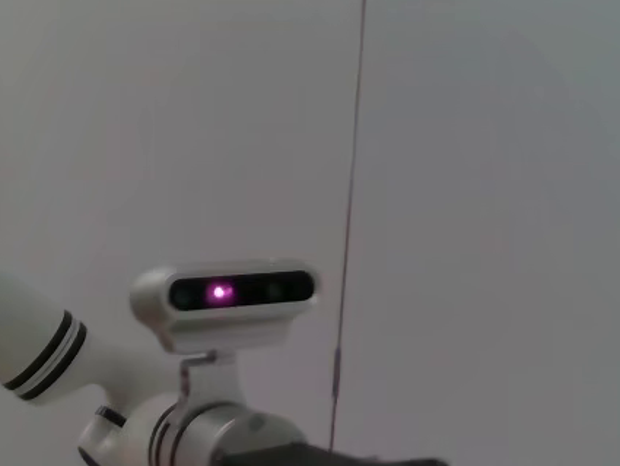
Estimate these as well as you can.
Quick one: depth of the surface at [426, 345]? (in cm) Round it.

75 centimetres

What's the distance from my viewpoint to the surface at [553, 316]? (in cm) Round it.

76 centimetres

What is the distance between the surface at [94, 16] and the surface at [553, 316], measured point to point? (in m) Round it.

0.45 metres

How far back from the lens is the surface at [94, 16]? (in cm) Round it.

70 centimetres

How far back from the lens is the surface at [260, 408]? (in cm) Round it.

74 centimetres

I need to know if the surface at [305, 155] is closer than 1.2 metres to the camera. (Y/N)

Y

